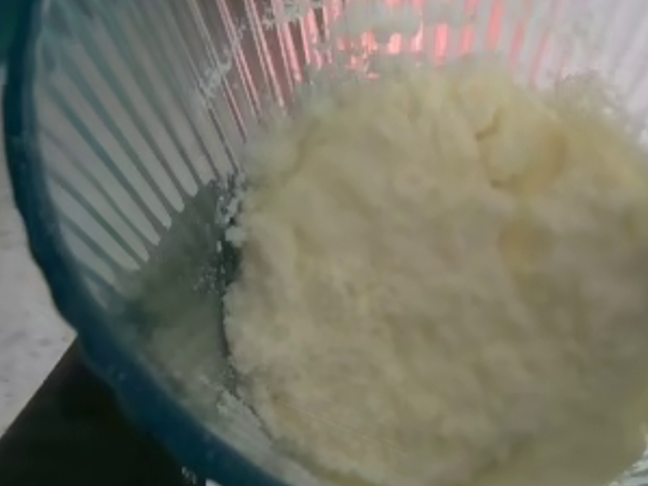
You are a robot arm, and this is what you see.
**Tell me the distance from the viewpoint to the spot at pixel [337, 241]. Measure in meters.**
0.118m

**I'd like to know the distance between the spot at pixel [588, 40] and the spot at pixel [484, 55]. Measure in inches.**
0.7in

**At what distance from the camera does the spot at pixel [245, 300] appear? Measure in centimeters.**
11.5cm

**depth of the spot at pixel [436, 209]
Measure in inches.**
4.6in

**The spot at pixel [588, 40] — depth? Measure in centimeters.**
12.2cm

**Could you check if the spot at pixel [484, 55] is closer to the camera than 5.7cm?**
No

